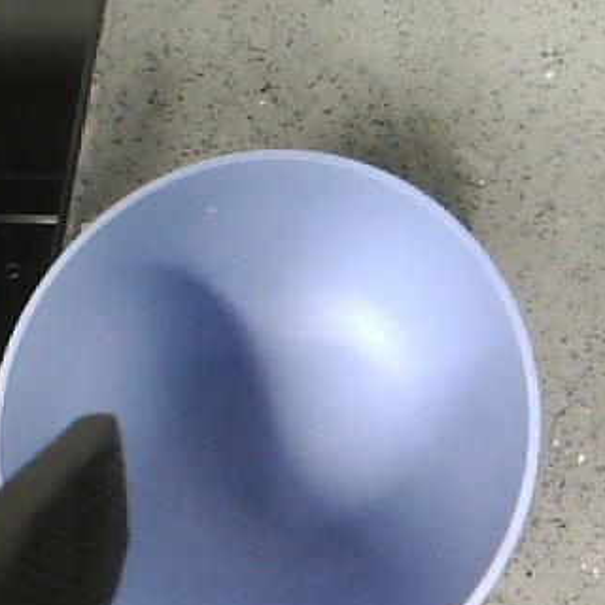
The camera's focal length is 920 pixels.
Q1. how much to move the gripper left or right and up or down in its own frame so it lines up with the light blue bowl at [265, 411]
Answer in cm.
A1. The gripper should go 3.5 centimetres to the left and 9.8 centimetres down.

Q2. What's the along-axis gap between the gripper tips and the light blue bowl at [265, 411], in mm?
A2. 170 millimetres.

